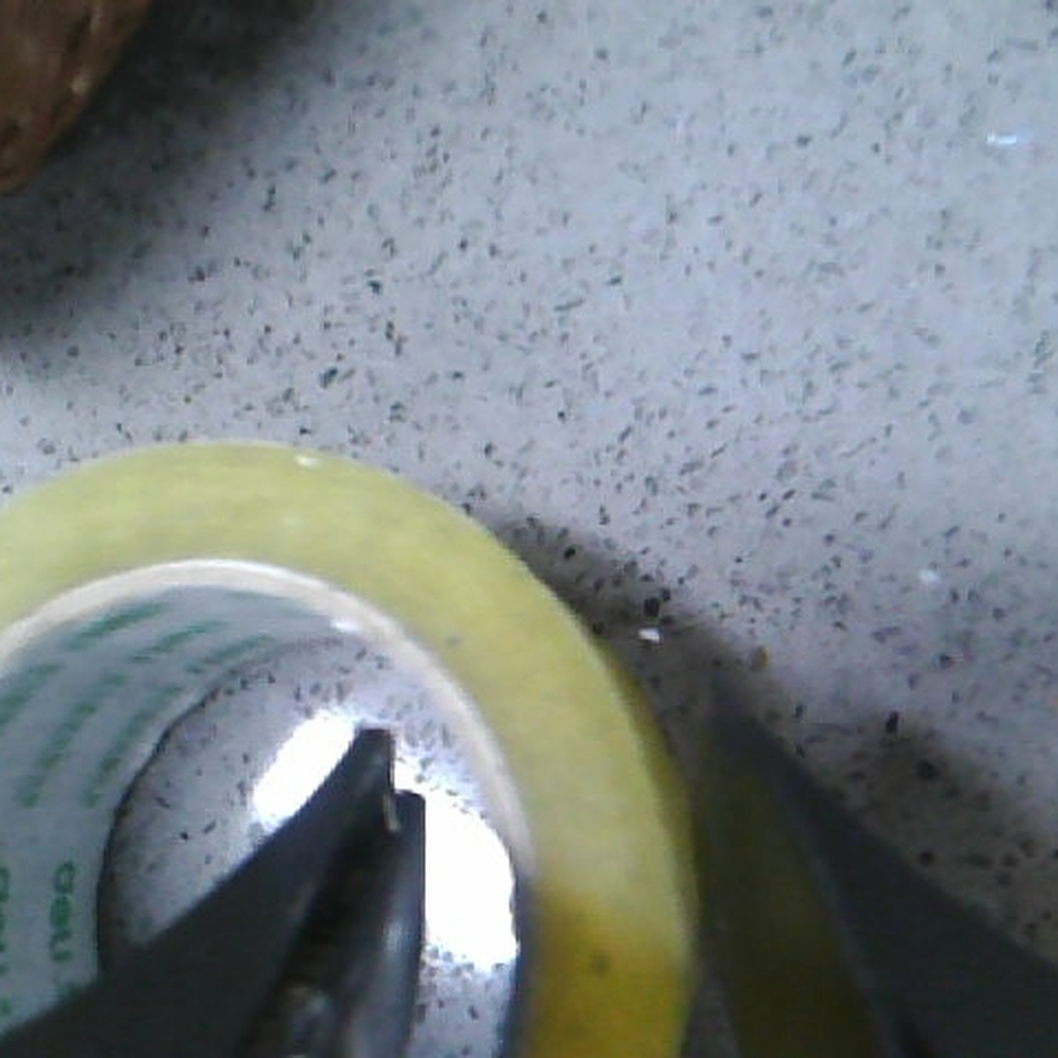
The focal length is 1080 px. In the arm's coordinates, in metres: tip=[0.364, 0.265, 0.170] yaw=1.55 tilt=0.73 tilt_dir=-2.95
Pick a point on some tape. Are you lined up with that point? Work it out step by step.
Tape: pixel (596, 730)
Spot straight below the gripper: (561, 801)
Offset right in the image ≈ 0.005 m
Offset up in the image ≈ 0.007 m
Image right, in the arm's axes = (cos(yaw), sin(yaw)) = (cos(1.55), sin(1.55)) = (0.021, 1.000)
Image up, in the arm's axes = (-sin(yaw), cos(yaw)) = (-1.000, 0.021)
Move = offset right × image right + offset up × image up = 0.005 × (0.021, 1.000) + 0.007 × (-1.000, 0.021) = (-0.007, 0.005) m
Target = tip + move = (0.364, 0.265) + (-0.007, 0.005) = (0.357, 0.270) m
Distance to move = √((-0.007)² + 0.005²) = 0.009 m
Lined up (within 0.02 m)? 0.009 < 0.02, so yes
